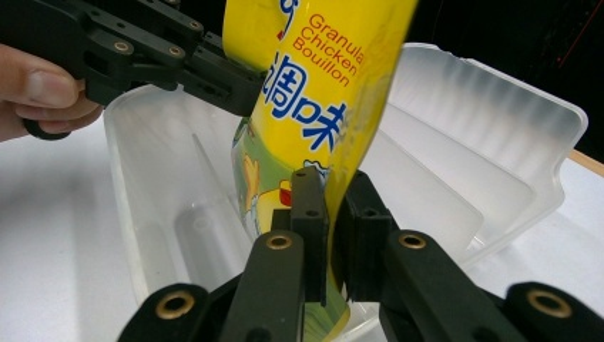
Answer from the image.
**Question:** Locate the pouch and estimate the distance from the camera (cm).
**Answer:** (x=314, y=93), 9 centimetres

